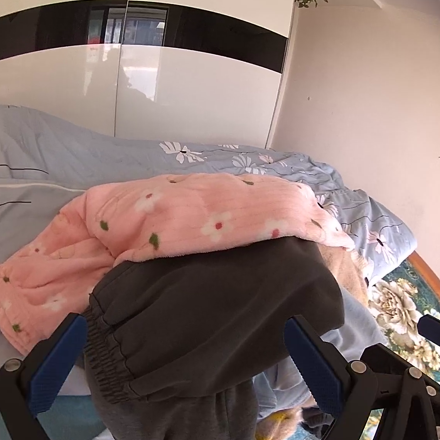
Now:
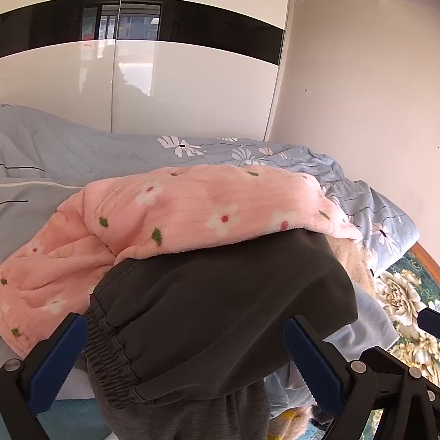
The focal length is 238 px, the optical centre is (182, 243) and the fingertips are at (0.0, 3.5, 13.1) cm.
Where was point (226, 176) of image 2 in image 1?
[223, 185]
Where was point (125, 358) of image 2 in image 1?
[121, 354]
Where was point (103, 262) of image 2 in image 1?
[102, 264]
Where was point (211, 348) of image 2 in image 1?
[202, 346]
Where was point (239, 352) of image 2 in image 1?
[229, 351]
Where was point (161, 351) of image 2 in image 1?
[155, 349]
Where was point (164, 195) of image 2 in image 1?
[162, 202]
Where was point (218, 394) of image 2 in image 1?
[208, 391]
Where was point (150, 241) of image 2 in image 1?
[147, 245]
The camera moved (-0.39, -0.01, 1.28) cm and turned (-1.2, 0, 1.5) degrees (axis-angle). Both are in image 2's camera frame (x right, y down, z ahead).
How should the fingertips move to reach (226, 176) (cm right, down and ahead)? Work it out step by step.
In image 1: (223, 185)
Lens distortion: small
Without the rotation = (223, 185) rotated by (1.2, 0, -1.5) degrees = (222, 179)
Disparity in x = 222 − 226 = -4 px, too small to triangulate
Depth ≈ 25.1 cm
Right of the camera ≈ 4.8 cm
Down from the camera ≈ -7.4 cm
Offset = (right, down, depth) − fingertips = (4.8, -7.4, 25.1) − (0.0, 3.5, 13.1) = (4.8, -10.9, 12.0) cm
Between the fingers? no
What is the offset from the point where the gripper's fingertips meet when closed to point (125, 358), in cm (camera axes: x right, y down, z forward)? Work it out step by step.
In image 1: (121, 354)
Lens distortion: too large to triangulate
Depth ≈ 18.3 cm
Right of the camera ≈ -4.9 cm
Down from the camera ≈ 9.8 cm
Offset = (right, down, depth) − fingertips = (-4.9, 9.8, 18.3) − (0.0, 3.5, 13.1) = (-4.9, 6.3, 5.2) cm
Between the fingers? no
